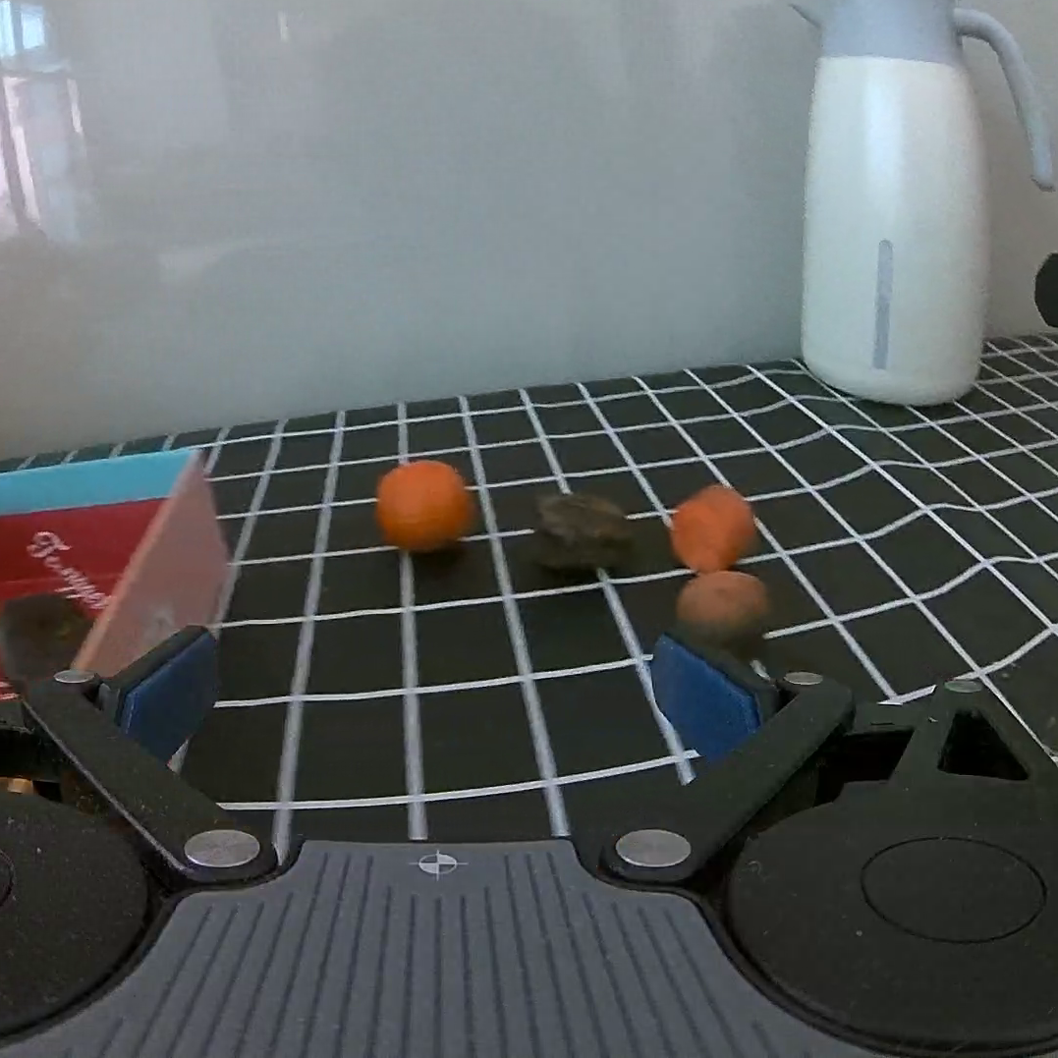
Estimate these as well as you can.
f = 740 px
(1) The orange at pixel 425,501 width, in cm? Leave out the unit.
Solution: 4.0
(2) depth check: the orange at pixel 425,501 vs the box, which is farther
Solution: orange
(3) camera to the brownish-orange fruit at pixel 709,532 distance pls
Measure in cm. Leave out the unit.
Solution: 26.5
